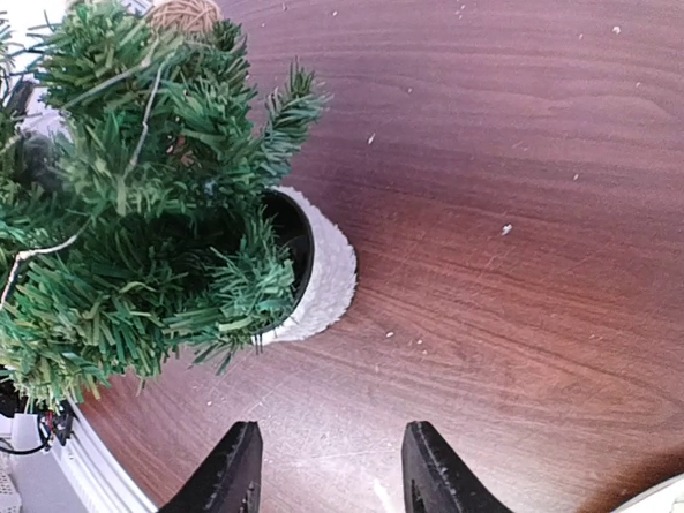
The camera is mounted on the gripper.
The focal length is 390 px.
### For the tool to point directly at the twine ball near (x=193, y=14), does it move up or down in the camera picture?
up

### Estimate the left/right move needed to align the gripper with the twine ball near (x=193, y=14). [centimetres] Round it.
7 to the left

### So how far away from us is the twine ball near (x=193, y=14) in this picture? [centimetres] Round it. Just the number.
18

